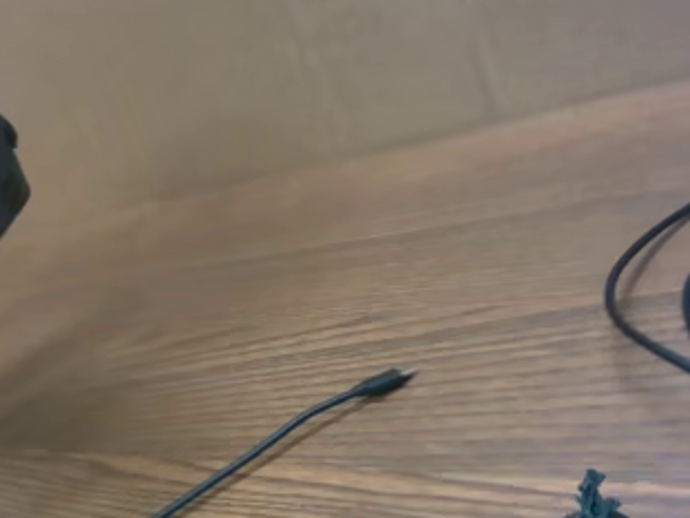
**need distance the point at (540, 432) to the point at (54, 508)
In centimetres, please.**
27.2cm

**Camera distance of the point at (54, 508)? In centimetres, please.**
39.7cm

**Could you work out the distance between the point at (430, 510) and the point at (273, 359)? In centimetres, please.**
16.3cm

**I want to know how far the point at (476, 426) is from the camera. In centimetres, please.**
34.7cm

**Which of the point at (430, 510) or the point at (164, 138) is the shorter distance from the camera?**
the point at (430, 510)

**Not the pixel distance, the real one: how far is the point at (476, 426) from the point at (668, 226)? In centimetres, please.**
16.7cm

